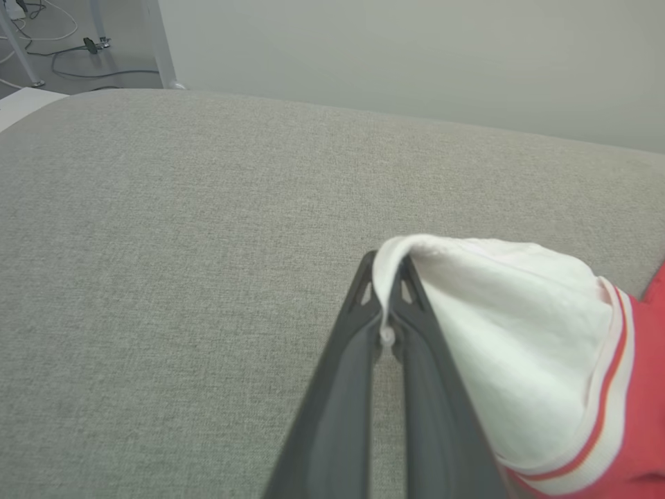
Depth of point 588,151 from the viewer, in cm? 38.9
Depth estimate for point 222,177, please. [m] 0.284
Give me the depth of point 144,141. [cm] 31.6
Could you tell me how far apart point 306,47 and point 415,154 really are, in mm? 351
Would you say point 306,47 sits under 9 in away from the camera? No.
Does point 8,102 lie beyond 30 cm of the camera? Yes.
